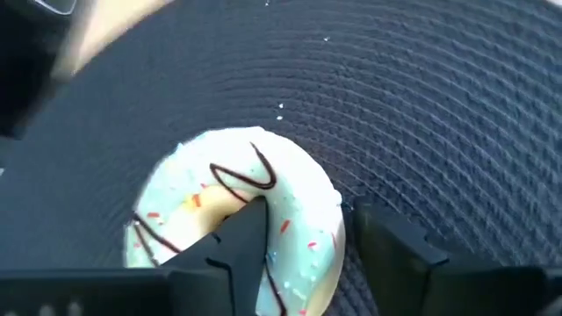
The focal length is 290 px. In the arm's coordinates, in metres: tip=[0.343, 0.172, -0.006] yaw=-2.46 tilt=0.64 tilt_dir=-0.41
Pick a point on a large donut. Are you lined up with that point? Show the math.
Large donut: pixel (237, 163)
Going straight down, the gripper lands at: (312, 207)
Gap right in the picture ≈ -0.021 m
Gap up in the picture ≈ 0.014 m
Picture right, in the arm's axes = (cos(yaw), sin(yaw)) = (cos(-2.46), sin(-2.46)) = (-0.777, -0.630)
Picture up, in the arm's axes = (-sin(yaw), cos(yaw)) = (0.630, -0.777)
Move = gap right × picture right + gap up × picture up = -0.021 × (-0.777, -0.630) + 0.014 × (0.630, -0.777) = (0.025, 0.002) m
Target = tip + move = (0.343, 0.172) + (0.025, 0.002) = (0.368, 0.174) m
Length of the move = √(0.025² + 0.002²) = 0.025 m
Lined up (within 0.02 m)? 0.025 ≥ 0.02, so no
